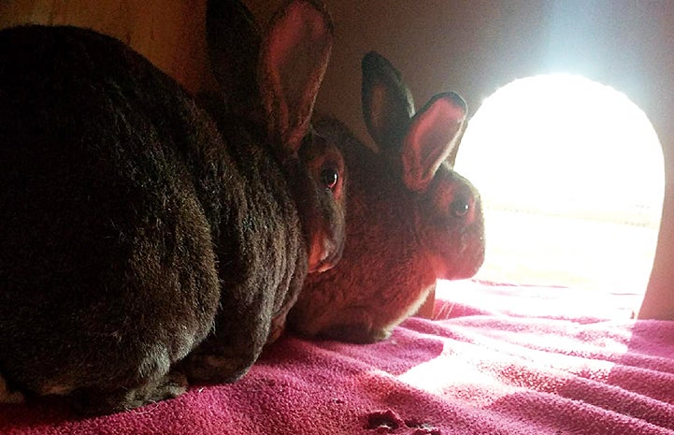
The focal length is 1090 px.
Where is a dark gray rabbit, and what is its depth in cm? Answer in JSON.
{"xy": [394, 215], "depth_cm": 113.7}
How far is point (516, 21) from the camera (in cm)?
123.3
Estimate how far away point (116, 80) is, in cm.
83.9
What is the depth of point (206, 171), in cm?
86.8
